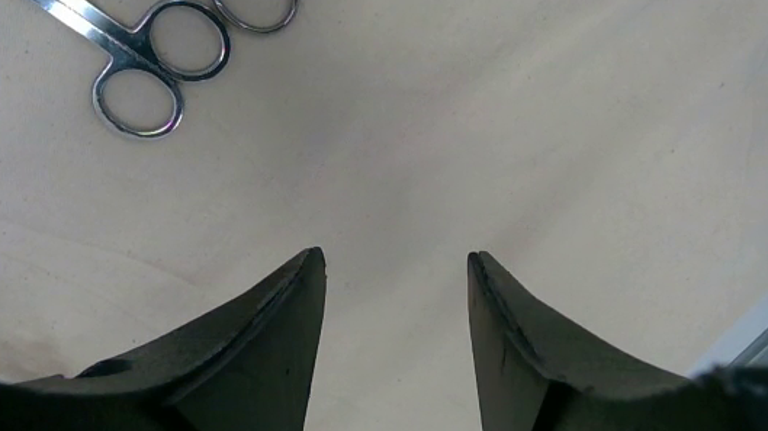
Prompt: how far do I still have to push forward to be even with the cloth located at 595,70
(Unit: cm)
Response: 11.4 centimeters

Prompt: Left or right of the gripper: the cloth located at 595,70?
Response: Right

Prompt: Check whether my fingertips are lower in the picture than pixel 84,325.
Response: No

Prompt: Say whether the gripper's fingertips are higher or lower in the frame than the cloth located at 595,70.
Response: Lower

